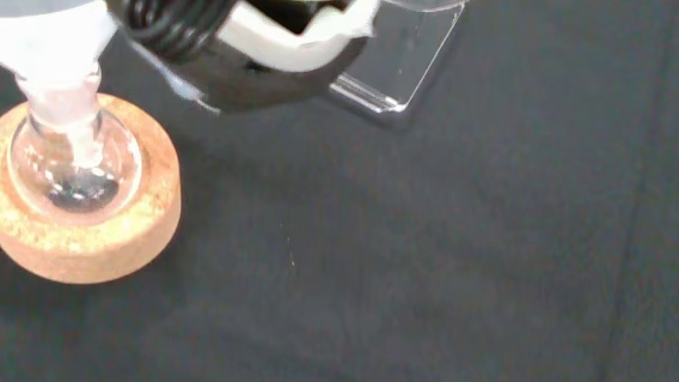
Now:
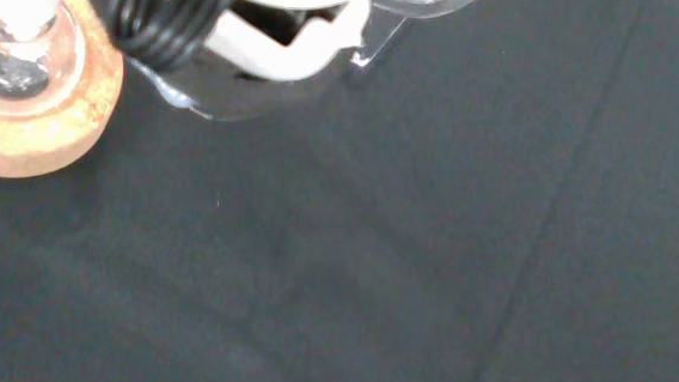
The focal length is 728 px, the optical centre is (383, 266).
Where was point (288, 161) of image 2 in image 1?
[351, 211]
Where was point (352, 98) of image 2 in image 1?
[399, 143]
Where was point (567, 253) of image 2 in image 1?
[668, 235]
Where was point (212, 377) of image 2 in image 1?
out of view
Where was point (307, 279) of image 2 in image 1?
[394, 315]
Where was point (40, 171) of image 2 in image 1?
[127, 269]
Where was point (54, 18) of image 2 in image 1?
[99, 119]
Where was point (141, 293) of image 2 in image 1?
[237, 359]
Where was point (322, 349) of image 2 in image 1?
[425, 378]
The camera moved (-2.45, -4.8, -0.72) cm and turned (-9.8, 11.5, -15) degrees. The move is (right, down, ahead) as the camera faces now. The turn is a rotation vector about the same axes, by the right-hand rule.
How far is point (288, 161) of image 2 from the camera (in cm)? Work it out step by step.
Match in image 1: (351, 211)
Lens distortion: small
Without the rotation = (351, 211) rotated by (9.8, -11.5, 15) degrees = (233, 54)
Shift in y = 54 - 161 = -107 px
Pixels from centre = 54 - 266 = -212 px
Depth = (focal length × move down - pixels from centre × move ahead) / shift = (728 × (-4.8) - (-212) × (-0.72)) / (-107) = (-3494.4 - 152.64) / (-107) = -3647.04 / (-107) = 34.1 cm
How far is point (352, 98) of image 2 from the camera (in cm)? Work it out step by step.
Match in image 1: (399, 143)
Lens distortion: small
Without the rotation = (399, 143) rotated by (9.8, -11.5, 15) degrees = (301, -2)
Shift in y = -2 - 98 = -100 px
Pixels from centre = -2 - 266 = -268 px
Depth = (focal length × move down - pixels from centre × move ahead) / shift = (728 × (-4.8) - (-268) × (-0.72)) / (-100) = (-3494.4 - 192.96) / (-100) = -3687.36 / (-100) = 36.9 cm
